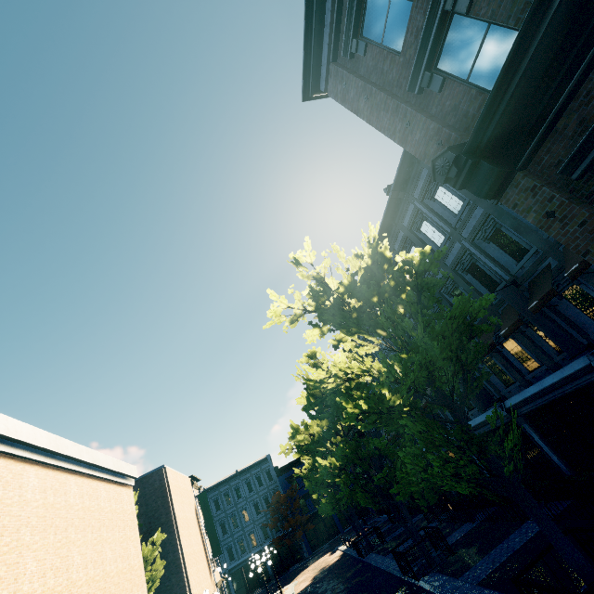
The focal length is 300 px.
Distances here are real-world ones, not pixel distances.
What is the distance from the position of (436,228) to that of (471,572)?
43.3 feet

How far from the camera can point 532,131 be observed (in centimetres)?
558

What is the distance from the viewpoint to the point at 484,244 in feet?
38.2

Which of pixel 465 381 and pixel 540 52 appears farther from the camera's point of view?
pixel 465 381

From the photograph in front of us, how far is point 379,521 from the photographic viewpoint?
108 feet

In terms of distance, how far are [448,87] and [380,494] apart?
16.7 m

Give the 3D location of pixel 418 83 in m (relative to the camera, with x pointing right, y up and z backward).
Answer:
(2.86, 5.05, -7.01)

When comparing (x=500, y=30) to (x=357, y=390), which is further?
(x=357, y=390)

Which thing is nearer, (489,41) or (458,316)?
(489,41)

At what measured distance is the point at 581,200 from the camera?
17.2 feet

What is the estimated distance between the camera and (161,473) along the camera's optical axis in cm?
2275

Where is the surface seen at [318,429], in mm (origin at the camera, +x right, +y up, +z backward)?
(1227, -7438, -16703)

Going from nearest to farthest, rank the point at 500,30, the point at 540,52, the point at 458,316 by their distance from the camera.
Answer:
the point at 540,52 < the point at 500,30 < the point at 458,316

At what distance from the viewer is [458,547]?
1343 centimetres

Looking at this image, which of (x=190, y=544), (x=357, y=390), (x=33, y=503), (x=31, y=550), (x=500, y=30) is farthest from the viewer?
(x=190, y=544)

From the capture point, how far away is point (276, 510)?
4022 centimetres

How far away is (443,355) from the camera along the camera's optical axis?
22.9ft

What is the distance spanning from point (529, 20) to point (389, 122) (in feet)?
12.4

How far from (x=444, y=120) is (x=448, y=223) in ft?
21.8

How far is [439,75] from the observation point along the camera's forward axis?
661 cm

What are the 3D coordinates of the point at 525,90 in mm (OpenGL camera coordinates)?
(3927, 3544, -5098)

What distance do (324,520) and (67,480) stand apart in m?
41.2

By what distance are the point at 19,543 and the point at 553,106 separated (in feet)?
53.4
